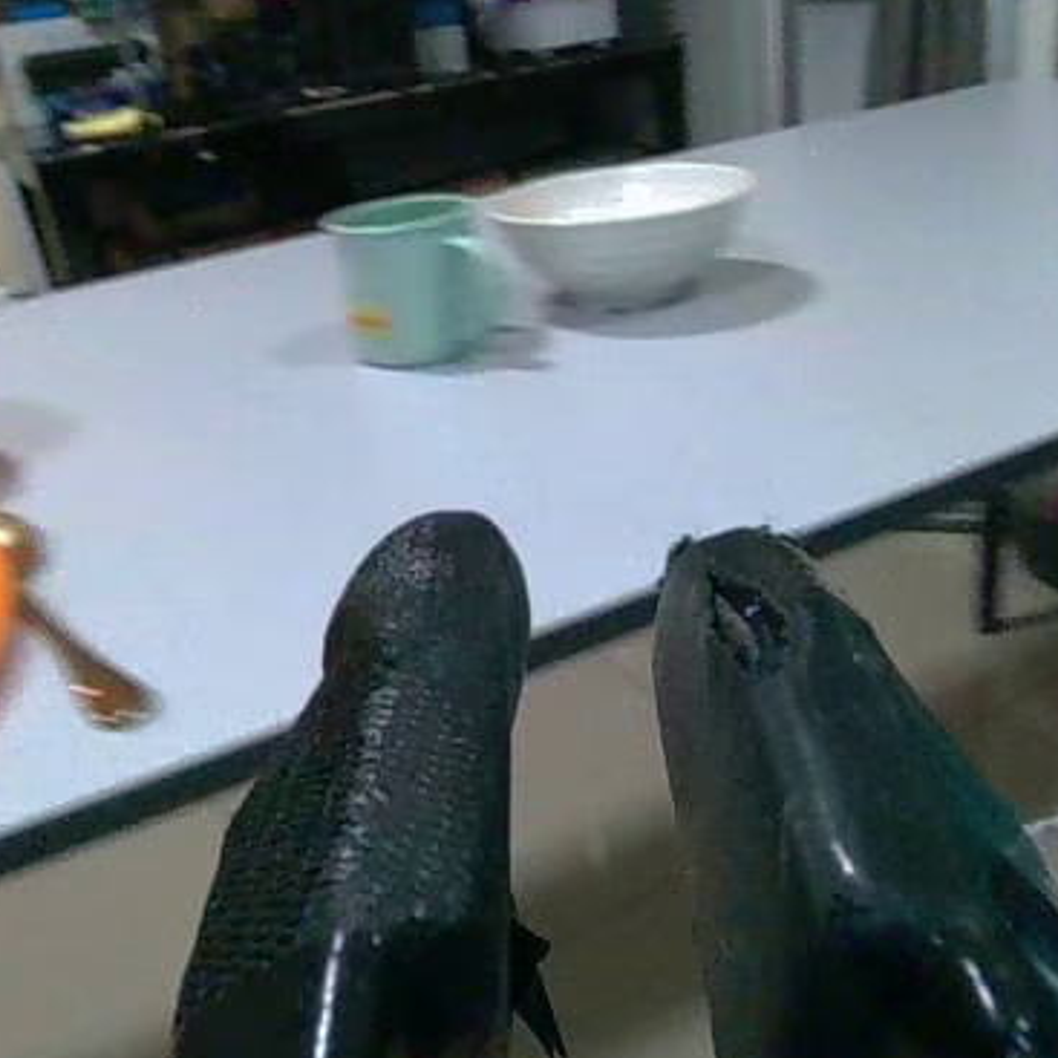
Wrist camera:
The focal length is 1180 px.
i need the depth for the green mug
Give it in inches.
I'd estimate 23.7in.
Would you mind estimating how wide the green mug is (inches)?
Looks like 3.2in.
